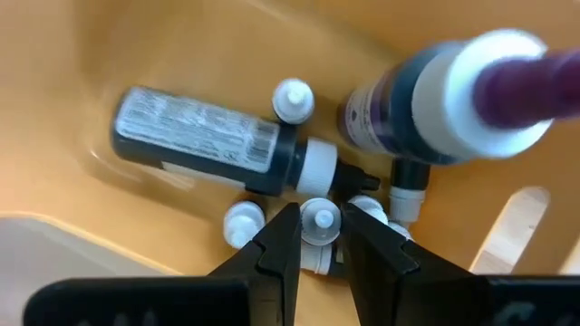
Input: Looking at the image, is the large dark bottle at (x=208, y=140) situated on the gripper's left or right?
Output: Left.
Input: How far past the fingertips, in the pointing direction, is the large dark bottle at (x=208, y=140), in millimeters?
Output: About 20 millimeters.
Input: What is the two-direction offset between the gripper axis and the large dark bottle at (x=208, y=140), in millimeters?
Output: Left: 46 millimeters, up: 22 millimeters.
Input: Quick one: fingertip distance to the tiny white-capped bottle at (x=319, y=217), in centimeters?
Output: About 0.8 centimeters.
